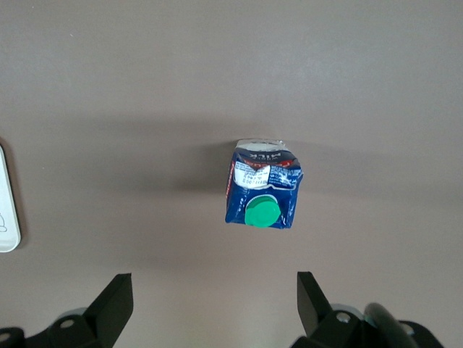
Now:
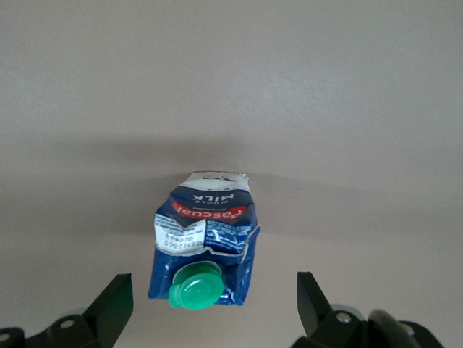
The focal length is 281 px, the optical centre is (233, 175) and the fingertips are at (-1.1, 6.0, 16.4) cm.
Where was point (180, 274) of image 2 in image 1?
[252, 202]
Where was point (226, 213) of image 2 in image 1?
[278, 164]
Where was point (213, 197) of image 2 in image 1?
[264, 155]
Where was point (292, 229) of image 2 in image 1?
[320, 186]
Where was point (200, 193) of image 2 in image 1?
[254, 152]
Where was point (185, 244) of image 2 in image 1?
[256, 181]
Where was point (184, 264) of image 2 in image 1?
[254, 196]
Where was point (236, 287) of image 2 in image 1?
[287, 215]
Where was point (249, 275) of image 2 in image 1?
[293, 209]
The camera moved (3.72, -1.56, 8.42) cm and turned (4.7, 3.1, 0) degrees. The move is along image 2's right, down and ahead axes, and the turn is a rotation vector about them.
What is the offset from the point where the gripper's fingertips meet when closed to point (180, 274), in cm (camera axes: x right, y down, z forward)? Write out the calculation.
In image 1: (252, 202)
Lens distortion: small
Corrected for the turn = (252, 202) rotated by (-4.7, -3.1, 0) degrees = (237, 225)
Disparity in x = 237 − 180 = 57 px
Pixels from centre = 237 − 233 = 4 px
Depth = (focal length × move right − pixels from centre × move ahead) ÷ disparity = (281 × 3.72 − 4 × 8.42) ÷ 57 = (1045.32 − 33.68) ÷ 57 = 1011.64 ÷ 57 = 17.7 cm
Right of the camera = (x − centre x) × depth ÷ focal length = (180 − 233) × 17.7 ÷ 281 = -3.3 cm
Down from the camera = (y − centre y) × depth ÷ focal length = (274 − 175) × 17.7 ÷ 281 = 6.2 cm
From the fingertips = (right, down, depth) − fingertips = (-3.3, 6.2, 17.7) − (-1.1, 6.0, 16.4) = (-2.2, 0.2, 1.3) cm
Would the fingertips close on that exact spot? maybe
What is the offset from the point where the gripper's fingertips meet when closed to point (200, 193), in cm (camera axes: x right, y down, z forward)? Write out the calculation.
In image 1: (254, 152)
Lens distortion: small
Corrected for the turn = (254, 152) rotated by (-4.7, -3.1, 0) degrees = (239, 175)
Disparity in x = 239 − 200 = 39 px
Pixels from centre = 239 − 233 = 6 px
Depth = (focal length × move right − pixels from centre × move ahead) ÷ disparity = (281 × 3.72 − 6 × 8.42) ÷ 39 = (1045.32 − 50.52) ÷ 39 = 994.8 ÷ 39 = 25.5 cm
Right of the camera = (x − centre x) × depth ÷ focal length = (200 − 233) × 25.5 ÷ 281 = -3.0 cm
Down from the camera = (y − centre y) × depth ÷ focal length = (193 − 175) × 25.5 ÷ 281 = 1.6 cm
From the fingertips = (right, down, depth) − fingertips = (-3.0, 1.6, 25.5) − (-1.1, 6.0, 16.4) = (-1.9, -4.4, 9.1) cm
Would the fingertips close on that exact spot? no
